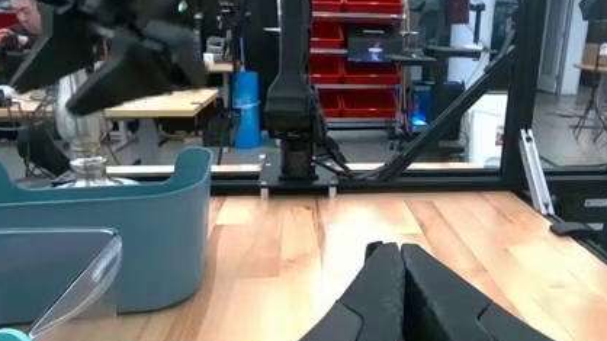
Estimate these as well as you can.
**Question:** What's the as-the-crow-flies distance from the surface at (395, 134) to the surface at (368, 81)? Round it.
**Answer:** 58 cm

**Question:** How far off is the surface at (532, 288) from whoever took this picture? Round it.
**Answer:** 47 cm

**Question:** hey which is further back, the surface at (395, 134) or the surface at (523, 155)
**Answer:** the surface at (395, 134)

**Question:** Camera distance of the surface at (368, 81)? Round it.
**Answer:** 451 cm

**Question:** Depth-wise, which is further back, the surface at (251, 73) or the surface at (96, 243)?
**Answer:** the surface at (251, 73)

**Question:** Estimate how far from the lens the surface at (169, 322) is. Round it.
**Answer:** 43 cm

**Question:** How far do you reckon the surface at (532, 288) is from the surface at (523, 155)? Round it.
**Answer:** 33 cm

